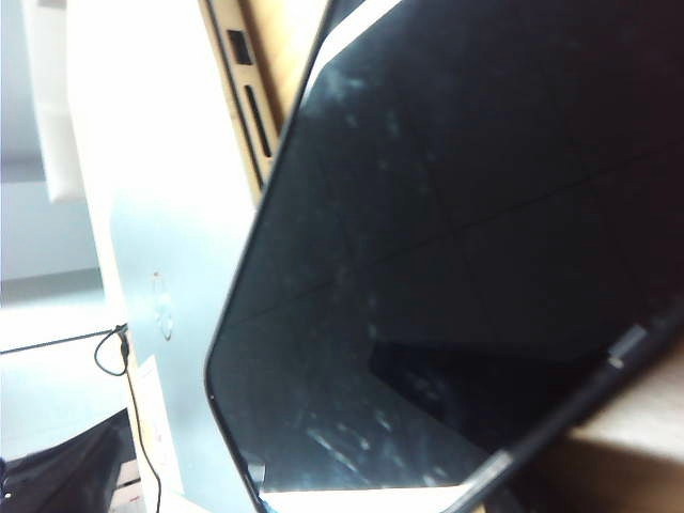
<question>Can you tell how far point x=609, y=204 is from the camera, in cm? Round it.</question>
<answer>7</answer>
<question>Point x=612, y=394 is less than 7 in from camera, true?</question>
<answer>Yes</answer>
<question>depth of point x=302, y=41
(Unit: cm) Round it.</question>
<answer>14</answer>
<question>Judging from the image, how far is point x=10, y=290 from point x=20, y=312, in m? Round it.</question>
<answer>0.21</answer>
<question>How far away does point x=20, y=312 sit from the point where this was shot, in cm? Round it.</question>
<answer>391</answer>
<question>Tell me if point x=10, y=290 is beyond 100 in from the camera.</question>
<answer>Yes</answer>
